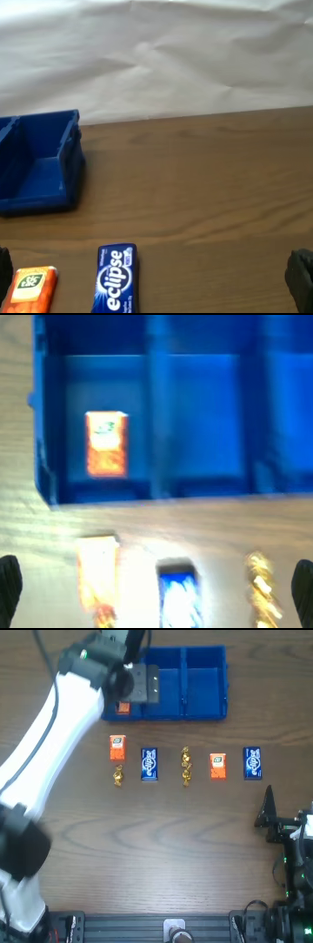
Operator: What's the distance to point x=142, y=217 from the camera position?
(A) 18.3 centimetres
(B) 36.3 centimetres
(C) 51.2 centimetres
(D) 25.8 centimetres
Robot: B
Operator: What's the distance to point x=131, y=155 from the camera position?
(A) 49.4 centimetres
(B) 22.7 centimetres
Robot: A
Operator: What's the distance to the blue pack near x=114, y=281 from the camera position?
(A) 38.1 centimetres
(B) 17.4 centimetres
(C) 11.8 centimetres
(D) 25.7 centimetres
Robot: D
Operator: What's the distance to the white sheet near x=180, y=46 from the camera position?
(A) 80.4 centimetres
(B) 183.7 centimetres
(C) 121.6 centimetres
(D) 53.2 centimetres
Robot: D
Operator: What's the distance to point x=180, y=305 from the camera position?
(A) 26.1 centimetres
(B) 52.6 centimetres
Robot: A
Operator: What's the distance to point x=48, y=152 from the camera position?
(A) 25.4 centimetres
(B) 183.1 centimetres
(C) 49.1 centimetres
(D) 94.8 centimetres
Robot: C
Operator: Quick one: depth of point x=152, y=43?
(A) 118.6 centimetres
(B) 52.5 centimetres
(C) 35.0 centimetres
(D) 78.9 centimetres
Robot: B
